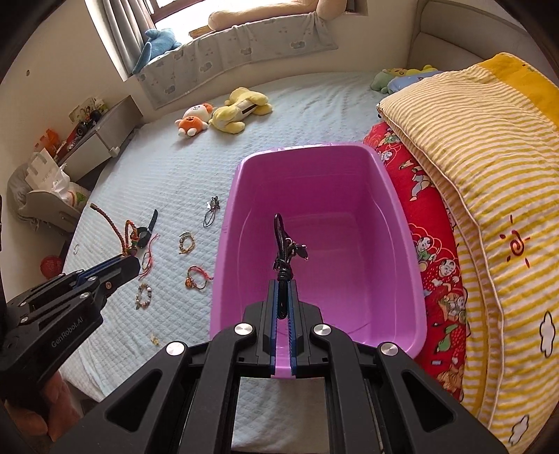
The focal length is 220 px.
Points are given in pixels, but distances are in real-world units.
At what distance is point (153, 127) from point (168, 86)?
270 mm

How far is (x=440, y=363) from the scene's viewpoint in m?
0.160

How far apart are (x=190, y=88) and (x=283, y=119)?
2.363 ft

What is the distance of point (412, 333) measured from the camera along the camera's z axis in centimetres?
19.3

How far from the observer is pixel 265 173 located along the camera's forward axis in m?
0.401

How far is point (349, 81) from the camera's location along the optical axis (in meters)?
0.845

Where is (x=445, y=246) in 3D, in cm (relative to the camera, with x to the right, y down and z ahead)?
(20.0, 0.9, 20.4)

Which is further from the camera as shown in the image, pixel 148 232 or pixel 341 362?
pixel 148 232

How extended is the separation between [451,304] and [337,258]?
0.905 feet

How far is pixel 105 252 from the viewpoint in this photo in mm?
589

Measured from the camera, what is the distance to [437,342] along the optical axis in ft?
0.569

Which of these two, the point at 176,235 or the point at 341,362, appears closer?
the point at 341,362

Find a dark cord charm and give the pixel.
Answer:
(285,244)

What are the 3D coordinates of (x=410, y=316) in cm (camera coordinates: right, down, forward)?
(15.3, 9.1, 20.8)

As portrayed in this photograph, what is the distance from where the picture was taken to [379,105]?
0.348m

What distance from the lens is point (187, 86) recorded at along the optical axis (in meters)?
0.935

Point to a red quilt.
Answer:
(433, 251)

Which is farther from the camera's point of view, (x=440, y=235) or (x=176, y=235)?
(x=176, y=235)

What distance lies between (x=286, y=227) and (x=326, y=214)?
0.324 feet
